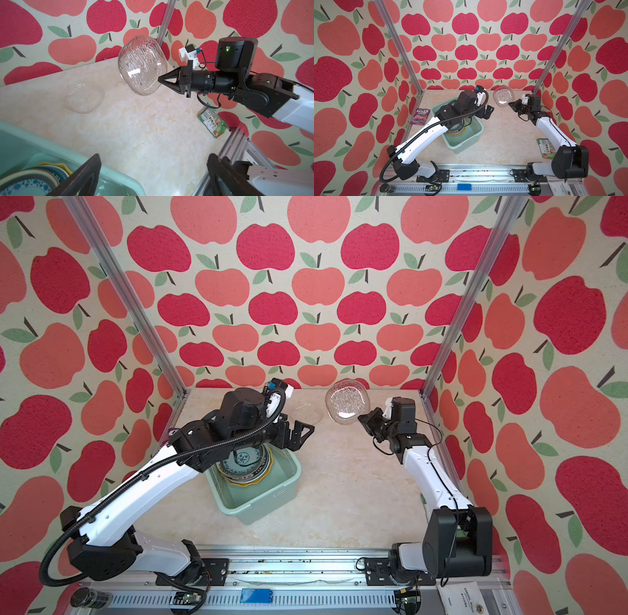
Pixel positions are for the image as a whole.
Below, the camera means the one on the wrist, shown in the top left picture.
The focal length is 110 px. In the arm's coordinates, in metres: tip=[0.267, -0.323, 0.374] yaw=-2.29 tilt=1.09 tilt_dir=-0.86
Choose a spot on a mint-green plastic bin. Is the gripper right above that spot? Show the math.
Mint-green plastic bin: at (119, 176)
Going straight down, the gripper lands at: (125, 173)
Gap right in the picture ≈ -0.025 m
Gap up in the picture ≈ -0.010 m
Picture right, in the arm's axes = (cos(yaw), sin(yaw)) = (cos(-2.29), sin(-2.29)) = (-0.659, -0.752)
Picture up, in the arm's axes = (-sin(yaw), cos(yaw)) = (0.752, -0.659)
Move = gap right · picture right + gap up · picture up = -0.025 · (-0.659, -0.752) + (-0.010) · (0.752, -0.659) = (0.009, 0.025) m
Goal = tip + move = (0.267, -0.323) + (0.009, 0.025) = (0.276, -0.298) m
Distance to move = √(0.009² + 0.025²) = 0.027 m
Lined up (within 0.02 m)? 0.027 ≥ 0.02, so no
